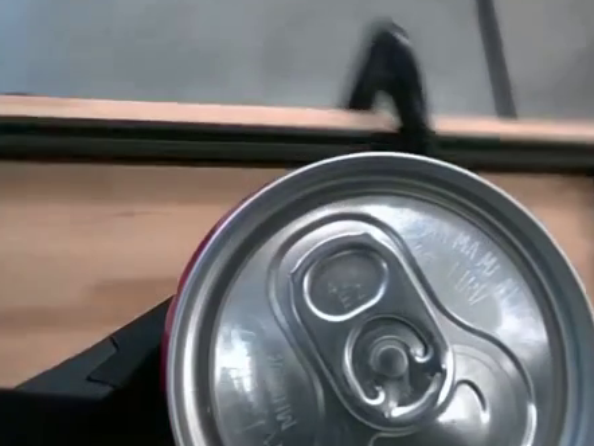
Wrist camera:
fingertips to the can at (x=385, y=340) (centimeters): 4.4
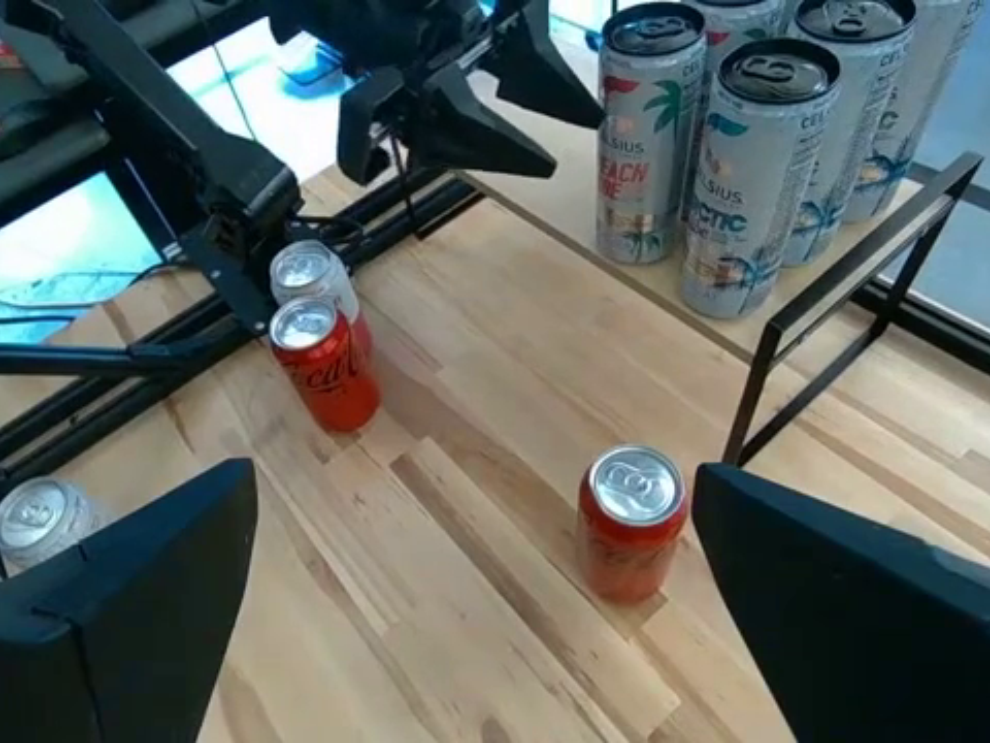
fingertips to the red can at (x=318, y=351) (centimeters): 42.2
